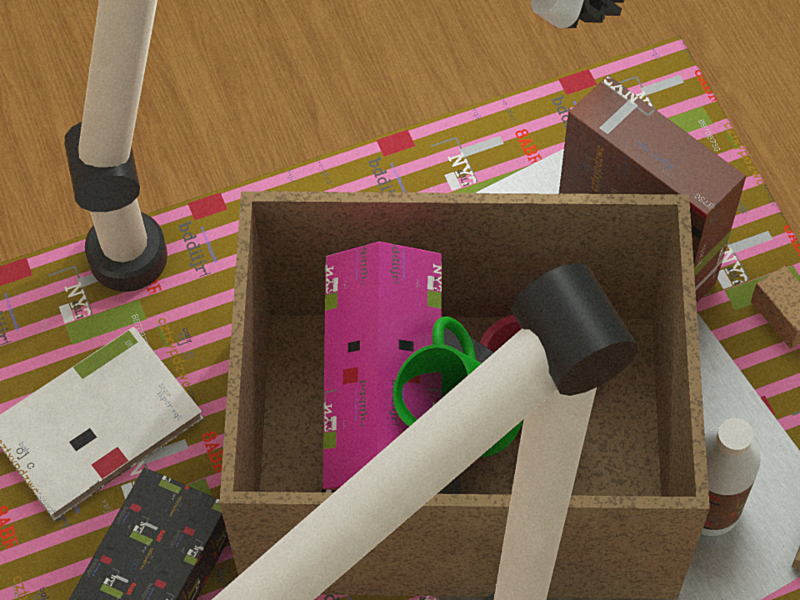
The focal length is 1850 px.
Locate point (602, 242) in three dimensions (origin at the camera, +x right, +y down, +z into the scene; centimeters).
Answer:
(18.6, -5.3, 170.9)

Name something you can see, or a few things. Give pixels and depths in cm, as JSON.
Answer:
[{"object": "book", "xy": [95, 422], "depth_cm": 177.8}]

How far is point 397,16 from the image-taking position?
9.203 ft

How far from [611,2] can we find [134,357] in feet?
1.875

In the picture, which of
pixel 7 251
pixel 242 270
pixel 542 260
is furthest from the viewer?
pixel 7 251

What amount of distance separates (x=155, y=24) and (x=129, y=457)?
1192mm

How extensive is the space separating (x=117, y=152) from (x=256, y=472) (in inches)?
12.62

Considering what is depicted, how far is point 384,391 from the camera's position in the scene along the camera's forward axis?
1.548m

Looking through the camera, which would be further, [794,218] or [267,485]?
[794,218]

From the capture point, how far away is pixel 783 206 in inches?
103.82

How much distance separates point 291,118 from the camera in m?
2.719

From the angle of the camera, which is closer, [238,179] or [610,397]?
[610,397]

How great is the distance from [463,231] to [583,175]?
0.156 metres

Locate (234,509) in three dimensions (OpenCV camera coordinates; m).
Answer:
(-0.136, 0.173, 1.529)

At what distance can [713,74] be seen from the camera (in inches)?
108.14

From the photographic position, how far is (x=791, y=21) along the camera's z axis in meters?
2.791

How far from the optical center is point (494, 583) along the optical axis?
5.498 ft

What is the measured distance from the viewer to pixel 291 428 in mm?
1787
